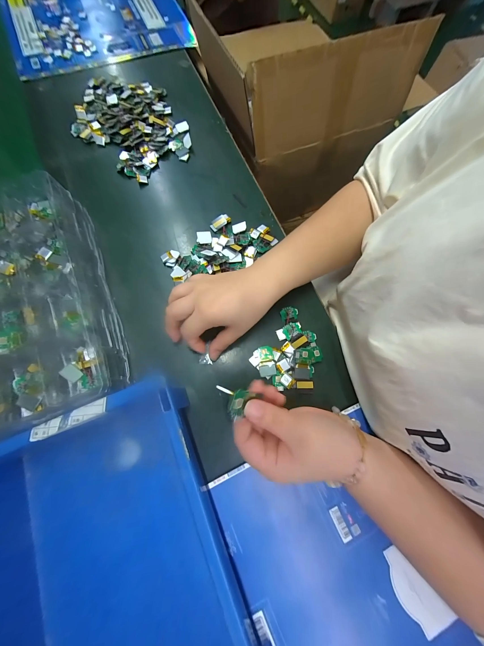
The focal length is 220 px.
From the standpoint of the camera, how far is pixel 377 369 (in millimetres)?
217

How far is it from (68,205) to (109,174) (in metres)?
0.134

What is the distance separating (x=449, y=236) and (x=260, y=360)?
0.702 ft

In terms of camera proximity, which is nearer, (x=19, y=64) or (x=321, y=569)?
(x=321, y=569)

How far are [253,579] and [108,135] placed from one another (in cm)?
67.1

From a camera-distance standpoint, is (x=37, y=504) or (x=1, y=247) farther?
(x=1, y=247)

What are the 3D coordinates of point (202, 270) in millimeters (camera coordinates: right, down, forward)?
(-57, -75, 318)

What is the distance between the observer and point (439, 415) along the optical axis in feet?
0.537

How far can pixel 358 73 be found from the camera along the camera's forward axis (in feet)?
1.373

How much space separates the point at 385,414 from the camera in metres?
0.218

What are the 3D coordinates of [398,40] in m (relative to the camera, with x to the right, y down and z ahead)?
(0.277, -0.499, 0.395)

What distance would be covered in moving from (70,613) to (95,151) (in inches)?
24.79

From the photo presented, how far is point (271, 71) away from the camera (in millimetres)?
367

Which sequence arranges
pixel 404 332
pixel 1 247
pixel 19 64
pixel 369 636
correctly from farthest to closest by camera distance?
pixel 19 64 > pixel 1 247 > pixel 369 636 > pixel 404 332

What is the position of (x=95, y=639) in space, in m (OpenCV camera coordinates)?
(-0.139, 0.299, 0.212)

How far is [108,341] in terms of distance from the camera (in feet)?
0.845

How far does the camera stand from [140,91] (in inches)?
16.95

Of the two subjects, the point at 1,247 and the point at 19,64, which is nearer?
the point at 1,247

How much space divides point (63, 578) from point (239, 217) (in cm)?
48.3

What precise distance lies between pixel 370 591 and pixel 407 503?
0.122 m

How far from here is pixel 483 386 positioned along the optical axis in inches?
5.58

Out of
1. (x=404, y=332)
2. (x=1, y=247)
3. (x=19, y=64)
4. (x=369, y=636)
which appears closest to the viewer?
(x=404, y=332)

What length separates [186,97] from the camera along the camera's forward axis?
45.1cm
